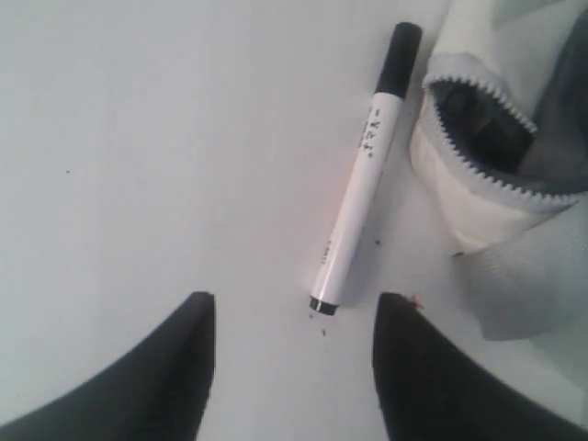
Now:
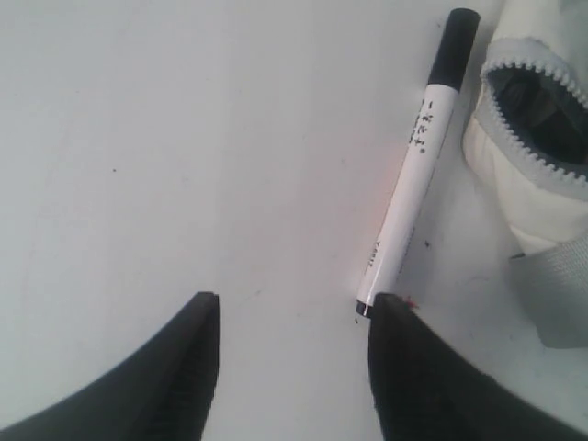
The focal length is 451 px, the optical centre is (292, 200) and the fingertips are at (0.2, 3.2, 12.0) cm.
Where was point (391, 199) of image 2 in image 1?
[342, 201]
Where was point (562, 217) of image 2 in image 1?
[493, 220]
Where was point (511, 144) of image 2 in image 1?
[448, 152]
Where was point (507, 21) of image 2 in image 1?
[446, 37]
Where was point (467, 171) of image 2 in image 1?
[412, 174]
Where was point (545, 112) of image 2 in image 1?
[482, 122]
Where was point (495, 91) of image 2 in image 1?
[437, 101]
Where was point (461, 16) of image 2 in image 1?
[406, 31]
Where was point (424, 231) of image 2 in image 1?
[374, 231]
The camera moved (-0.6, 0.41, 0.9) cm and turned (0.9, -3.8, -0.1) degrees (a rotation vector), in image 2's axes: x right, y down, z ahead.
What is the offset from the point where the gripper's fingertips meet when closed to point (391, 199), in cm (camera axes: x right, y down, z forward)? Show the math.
Same point in image 1: (342, 201)
Lens distortion: small
With the camera's turn undone = (342, 201) rotated by (-0.9, 3.8, 0.1) degrees = (373, 208)
Disparity in x = 373 - 391 = -18 px
Pixels from centre = 373 - 292 = 81 px
Depth = (focal length · move right - pixels from centre · move ahead) / disparity = (451 · (-0.6) - 81 · 0.9) / (-18) = (-270.6 - 72.9) / (-18) = -343.5 / (-18) = 19.1 cm
Right of the camera = (x - centre x) · depth / focal length = (391 - 292) · 19.1 / 451 = 4.2 cm
Down from the camera = (y - centre y) · depth / focal length = (199 - 200) · 19.1 / 451 = 0.0 cm
Offset = (right, down, depth) - fingertips = (4.2, 0.0, 19.1) - (0.2, 3.2, 12.0) = (4.0, -3.2, 7.1) cm
Between the fingers? no
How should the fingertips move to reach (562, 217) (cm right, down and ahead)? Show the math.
Same point in image 1: (493, 220)
Lens distortion: small
With the camera's turn undone = (493, 220) rotated by (-0.9, 3.8, 0.1) degrees = (530, 228)
Disparity in x = 530 - 562 = -32 px
Pixels from centre = 530 - 292 = 238 px
Depth = (focal length · move right - pixels from centre · move ahead) / disparity = (451 · (-0.6) - 238 · 0.9) / (-32) = (-270.6 - 214.2) / (-32) = -484.8 / (-32) = 15.2 cm
Right of the camera = (x - centre x) · depth / focal length = (562 - 292) · 15.2 / 451 = 9.1 cm
Down from the camera = (y - centre y) · depth / focal length = (217 - 200) · 15.2 / 451 = 0.6 cm
Offset = (right, down, depth) - fingertips = (9.1, 0.6, 15.2) - (0.2, 3.2, 12.0) = (8.9, -2.6, 3.2) cm
Between the fingers? no
